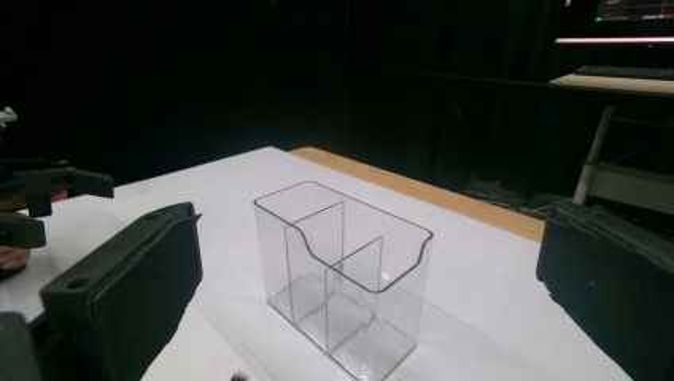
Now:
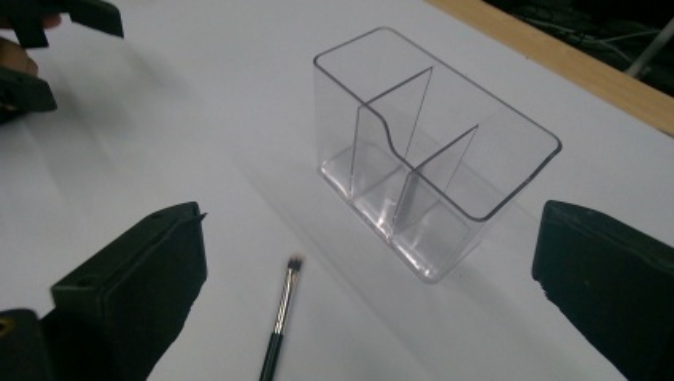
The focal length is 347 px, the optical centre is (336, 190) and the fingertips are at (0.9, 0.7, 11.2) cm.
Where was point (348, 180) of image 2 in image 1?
[290, 304]
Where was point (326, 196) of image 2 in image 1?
[273, 321]
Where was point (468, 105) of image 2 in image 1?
[373, 223]
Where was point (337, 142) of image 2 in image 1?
[281, 276]
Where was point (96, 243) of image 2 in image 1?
out of view
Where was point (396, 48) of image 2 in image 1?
[317, 192]
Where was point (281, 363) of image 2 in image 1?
out of view
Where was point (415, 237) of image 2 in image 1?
[354, 348]
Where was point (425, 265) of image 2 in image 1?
[364, 373]
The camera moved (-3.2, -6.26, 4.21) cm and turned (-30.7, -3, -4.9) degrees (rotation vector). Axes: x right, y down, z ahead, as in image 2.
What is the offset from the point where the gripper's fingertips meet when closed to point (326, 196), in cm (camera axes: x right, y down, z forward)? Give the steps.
Same point in image 1: (273, 321)
Lens distortion: small
Corrected for the turn = (273, 321) rotated by (30.7, 3, 4.9) degrees = (292, 124)
Shift in y = 124 - 196 = -72 px
Pixels from centre = 124 - 190 = -66 px
Depth = (focal length * move down - pixels from centre * move ahead) / shift = (347 * (-6.26) - (-66) * 4.21) / (-72) = (-2172.22 - (-277.86)) / (-72) = -1894.36 / (-72) = 26.3 cm
Right of the camera = (x - centre x) * depth / focal length = (326 - 336) * 26.3 / 347 = -0.8 cm
Down from the camera = (y - centre y) * depth / focal length = (196 - 190) * 26.3 / 347 = 0.5 cm
Offset = (right, down, depth) - fingertips = (-0.8, 0.5, 26.3) - (0.9, 0.7, 11.2) = (-1.7, -0.2, 15.1) cm
Between the fingers? no
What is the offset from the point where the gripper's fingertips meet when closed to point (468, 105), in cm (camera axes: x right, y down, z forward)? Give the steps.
Same point in image 1: (373, 223)
Lens distortion: small
Corrected for the turn = (373, 223) rotated by (30.7, 3, 4.9) degrees = (402, 30)
Shift in y = 30 - 105 = -75 px
Pixels from centre = 30 - 190 = -160 px
Depth = (focal length * move down - pixels from centre * move ahead) / shift = (347 * (-6.26) - (-160) * 4.21) / (-75) = (-2172.22 - (-673.6)) / (-75) = -1498.62 / (-75) = 20.0 cm
Right of the camera = (x - centre x) * depth / focal length = (468 - 336) * 20.0 / 347 = 7.6 cm
Down from the camera = (y - centre y) * depth / focal length = (105 - 190) * 20.0 / 347 = -4.9 cm
Offset = (right, down, depth) - fingertips = (7.6, -4.9, 20.0) - (0.9, 0.7, 11.2) = (6.7, -5.6, 8.8) cm
Between the fingers? no
